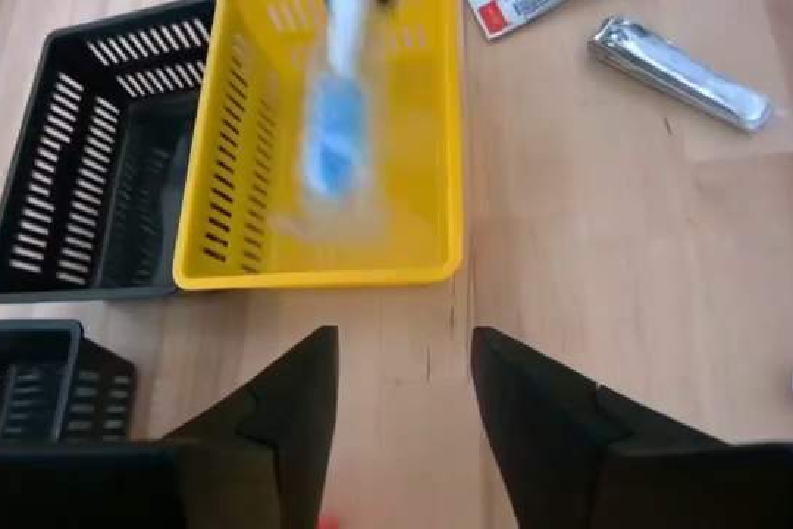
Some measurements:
[INFO] forward TCP travel left to the yellow basket near (235, 254): 11.2 cm
[INFO] side shift to align with the yellow basket near (235, 254): 7.0 cm left
